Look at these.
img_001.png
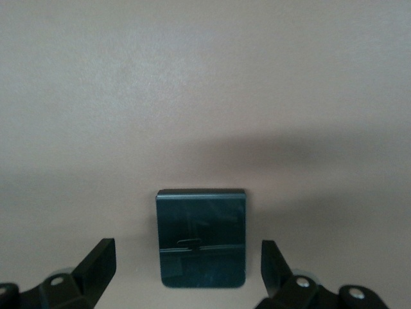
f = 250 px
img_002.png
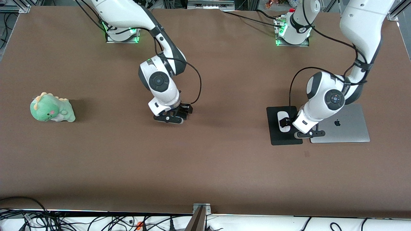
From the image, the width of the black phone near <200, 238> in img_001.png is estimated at 0.069 m.
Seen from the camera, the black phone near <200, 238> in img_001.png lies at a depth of 0.195 m.
